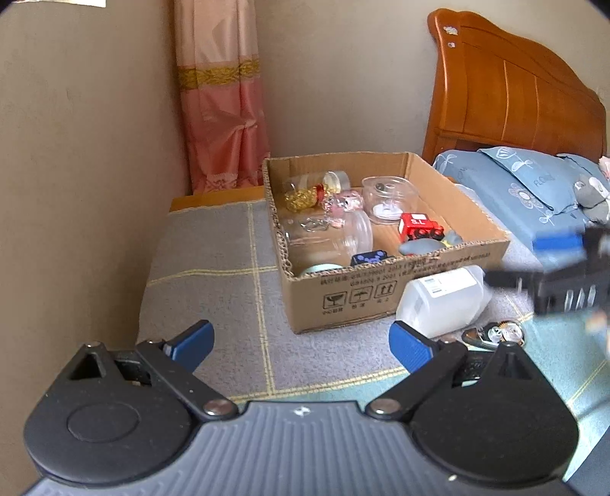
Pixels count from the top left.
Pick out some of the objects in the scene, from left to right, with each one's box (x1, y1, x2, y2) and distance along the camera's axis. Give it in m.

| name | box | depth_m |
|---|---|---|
| pink curtain | [175, 0, 269, 193] | 0.544 |
| cardboard box | [263, 152, 509, 333] | 0.237 |
| clear plastic jar | [283, 210, 373, 275] | 0.341 |
| clear plastic jar | [284, 171, 350, 213] | 0.394 |
| clear plastic jar | [362, 176, 419, 224] | 0.364 |
| white plastic container | [396, 265, 492, 338] | 0.217 |
| red toy truck | [398, 213, 444, 243] | 0.318 |
| gray toy | [398, 238, 446, 256] | 0.281 |
| gray toy | [443, 230, 464, 246] | 0.283 |

